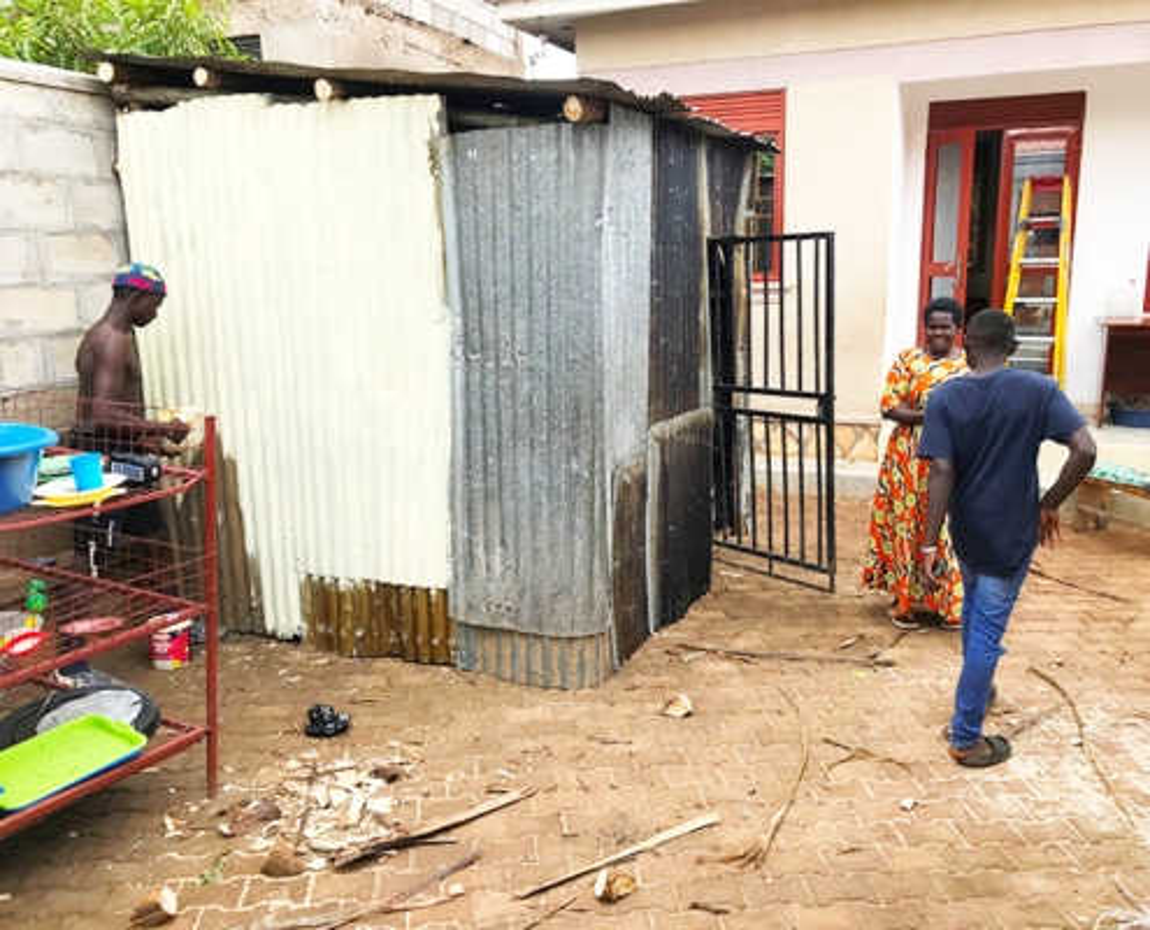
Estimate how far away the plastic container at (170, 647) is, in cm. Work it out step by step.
Opposite edges: (172, 624), (172, 670)
Actual size ≈ 24.1 cm
Size in pixels = 670 − 624 = 46 px
Focal length ≈ 970 px
Depth = focal length × actual size ÷ size in pixels = 970 × 24.1 ÷ 46 = 508.2 cm
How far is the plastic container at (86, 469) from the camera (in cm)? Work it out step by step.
Opposite edges: (86, 452), (86, 491)
Actual size ≈ 13.5 cm
Size in pixels = 491 − 452 = 39 px
Depth = focal length × actual size ÷ size in pixels = 970 × 13.5 ÷ 39 = 335.8 cm
